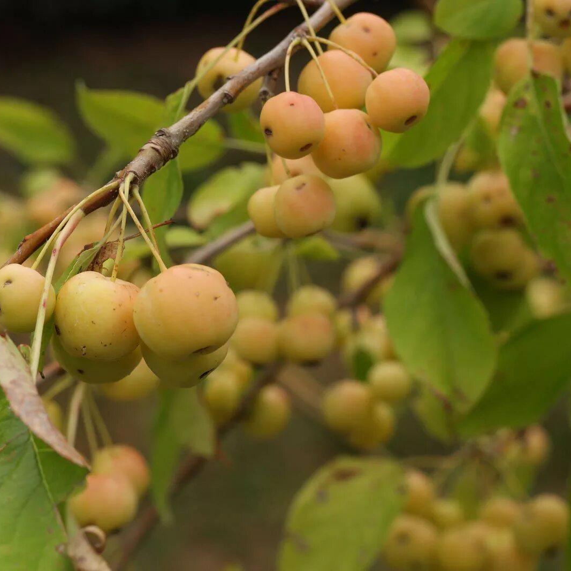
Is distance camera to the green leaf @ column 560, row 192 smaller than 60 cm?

yes

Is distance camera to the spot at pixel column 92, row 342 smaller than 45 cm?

yes

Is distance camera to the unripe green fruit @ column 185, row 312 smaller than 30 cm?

yes

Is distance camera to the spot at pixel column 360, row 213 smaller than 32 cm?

no

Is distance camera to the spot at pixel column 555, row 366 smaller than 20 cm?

no

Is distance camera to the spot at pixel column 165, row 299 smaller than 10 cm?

no

